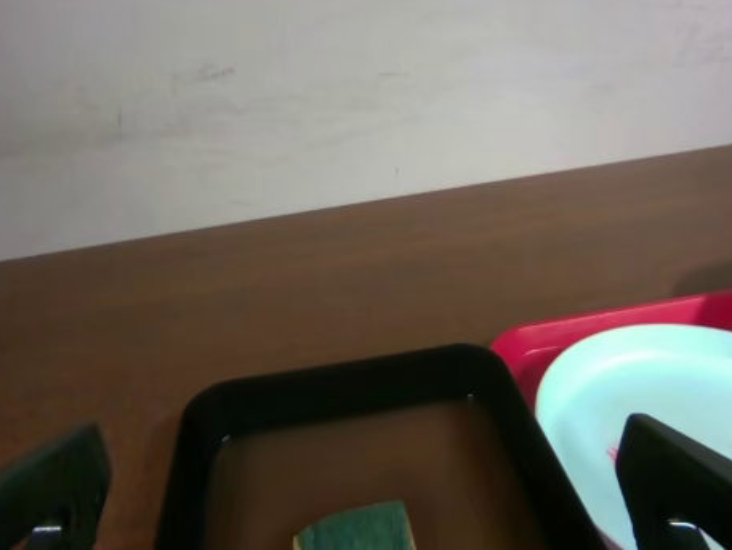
Q: distance gripper fingertips→the red tray at [534, 342]?
A: 29.9 centimetres
Q: Please find the distance between the black tray at [455, 372] and the gripper's fingertips.
A: 23.9 centimetres
